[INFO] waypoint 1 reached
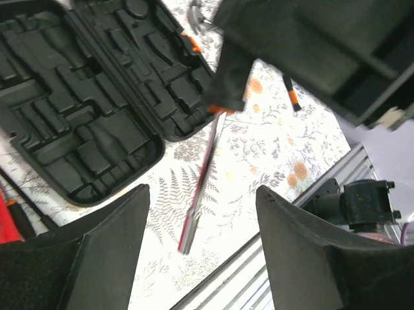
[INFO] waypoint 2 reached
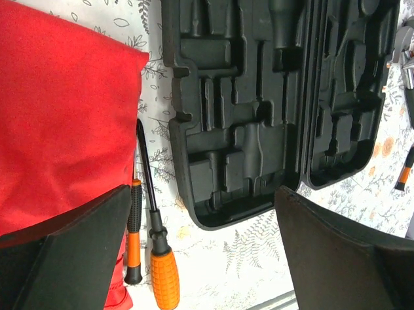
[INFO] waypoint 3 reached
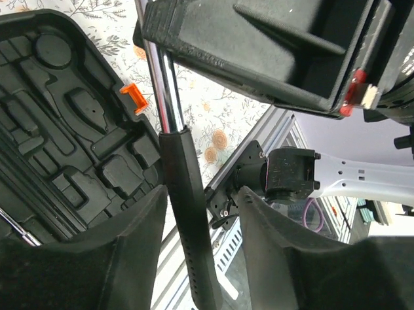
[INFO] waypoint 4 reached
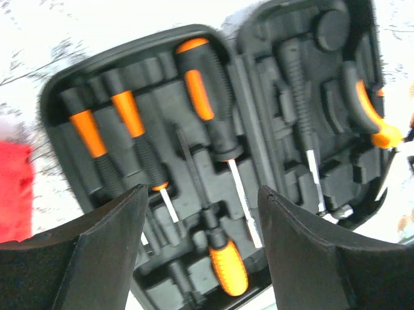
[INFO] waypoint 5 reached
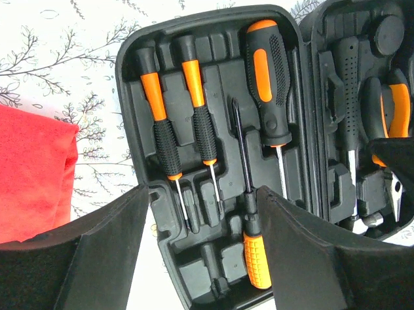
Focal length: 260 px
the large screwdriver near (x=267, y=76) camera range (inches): 7
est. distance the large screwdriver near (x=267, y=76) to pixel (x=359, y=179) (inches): 6
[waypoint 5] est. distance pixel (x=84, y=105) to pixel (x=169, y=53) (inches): 3
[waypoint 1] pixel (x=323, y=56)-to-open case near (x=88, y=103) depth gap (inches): 8
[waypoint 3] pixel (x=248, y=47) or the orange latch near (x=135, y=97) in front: pixel (x=248, y=47)
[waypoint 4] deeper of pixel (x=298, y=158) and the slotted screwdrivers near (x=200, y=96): pixel (x=298, y=158)
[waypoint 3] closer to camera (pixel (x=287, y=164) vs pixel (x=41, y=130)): pixel (x=41, y=130)
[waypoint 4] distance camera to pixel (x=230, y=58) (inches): 7
